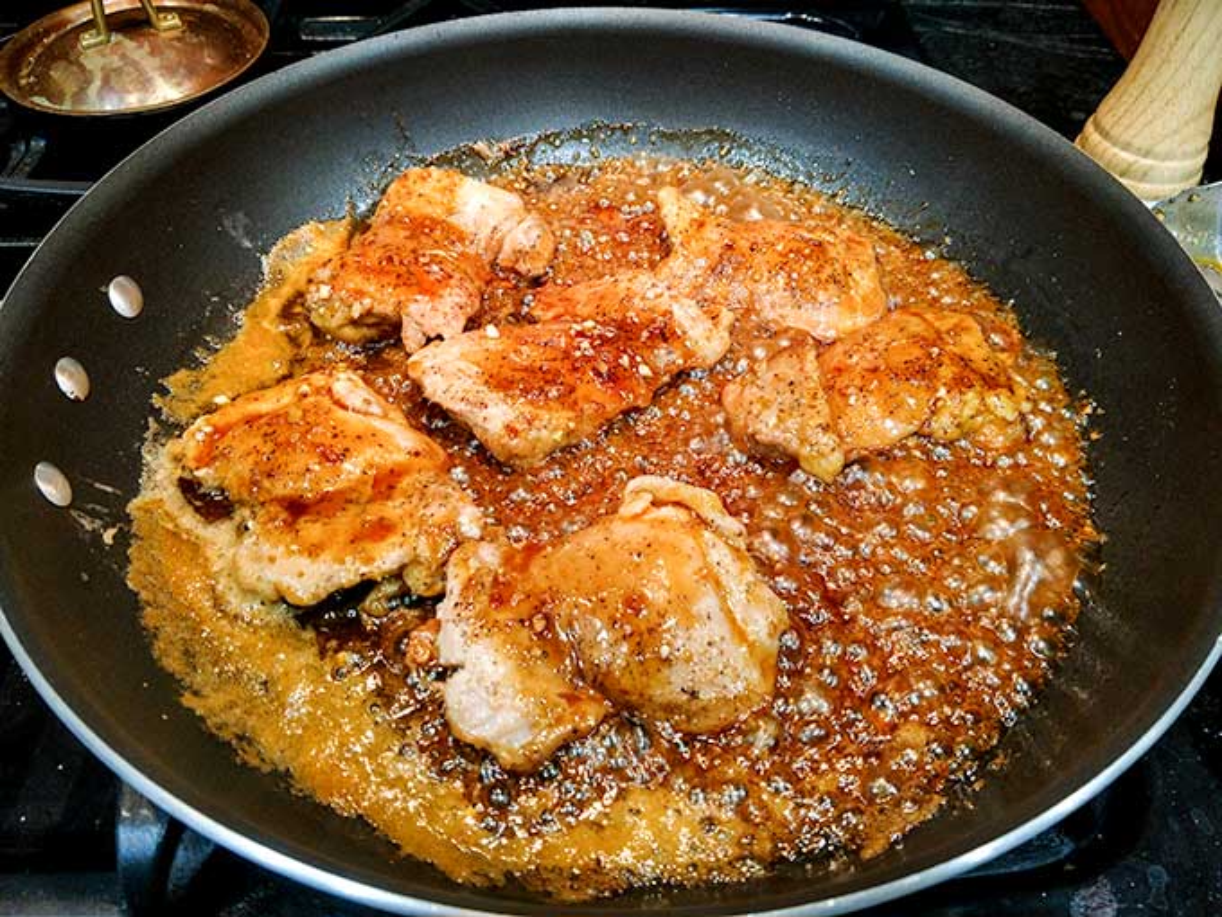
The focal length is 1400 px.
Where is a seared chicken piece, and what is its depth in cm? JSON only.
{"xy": [615, 628], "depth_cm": 39.5}
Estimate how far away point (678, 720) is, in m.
0.400
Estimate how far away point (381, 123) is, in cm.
56.1
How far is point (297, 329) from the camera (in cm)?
50.9
